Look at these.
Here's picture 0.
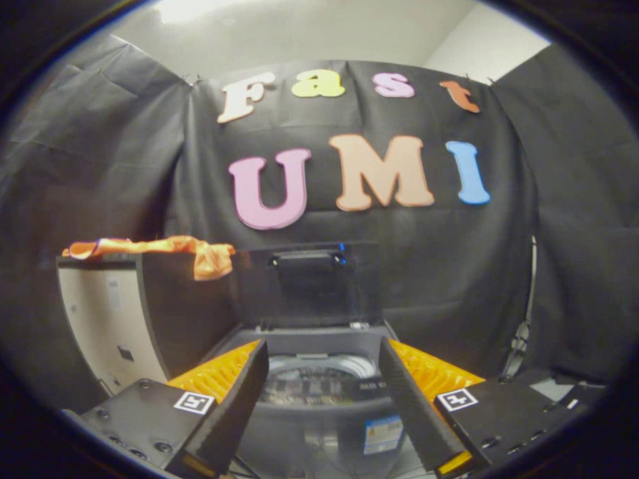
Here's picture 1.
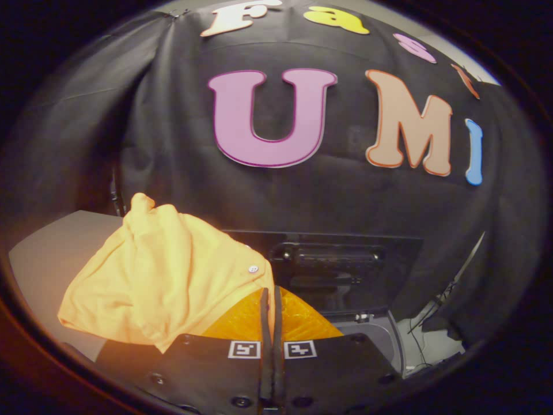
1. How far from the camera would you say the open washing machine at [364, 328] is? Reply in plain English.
I'd say 28.1 centimetres.
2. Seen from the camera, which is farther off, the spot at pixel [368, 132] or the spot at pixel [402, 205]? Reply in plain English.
My answer is the spot at pixel [402, 205].
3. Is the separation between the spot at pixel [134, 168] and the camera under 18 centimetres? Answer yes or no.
no
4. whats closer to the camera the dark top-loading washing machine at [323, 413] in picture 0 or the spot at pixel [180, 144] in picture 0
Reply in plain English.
The dark top-loading washing machine at [323, 413] in picture 0.
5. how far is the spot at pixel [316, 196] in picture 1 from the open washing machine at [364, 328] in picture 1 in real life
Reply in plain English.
My estimate is 36.8 centimetres.
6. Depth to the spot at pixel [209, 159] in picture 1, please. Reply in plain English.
I'd estimate 44.9 centimetres.
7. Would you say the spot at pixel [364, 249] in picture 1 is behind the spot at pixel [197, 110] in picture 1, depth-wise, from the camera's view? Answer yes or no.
no
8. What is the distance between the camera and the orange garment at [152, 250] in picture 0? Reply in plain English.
Roughly 28.5 centimetres from the viewpoint.
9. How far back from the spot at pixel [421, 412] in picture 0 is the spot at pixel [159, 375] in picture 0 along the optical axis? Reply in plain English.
Close to 19.5 centimetres.
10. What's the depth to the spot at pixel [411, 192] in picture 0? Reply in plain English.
The spot at pixel [411, 192] in picture 0 sits about 71.1 centimetres away.
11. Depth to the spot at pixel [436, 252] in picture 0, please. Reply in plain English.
It's roughly 70.6 centimetres from the lens.
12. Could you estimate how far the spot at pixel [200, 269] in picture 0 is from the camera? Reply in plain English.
Its depth is about 40.1 centimetres.
